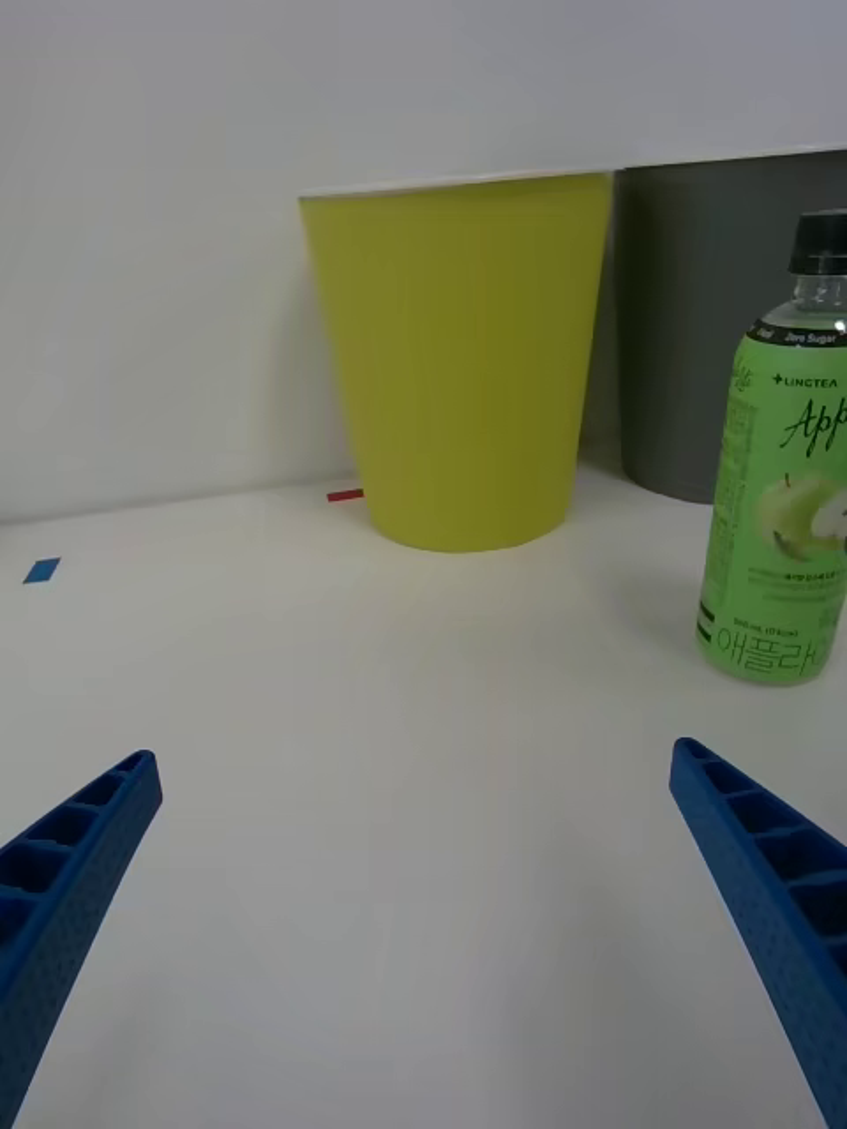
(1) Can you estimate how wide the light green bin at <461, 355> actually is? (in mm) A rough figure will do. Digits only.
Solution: 167
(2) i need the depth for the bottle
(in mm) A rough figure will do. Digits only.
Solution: 284
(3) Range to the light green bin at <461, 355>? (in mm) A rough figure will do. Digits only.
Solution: 406
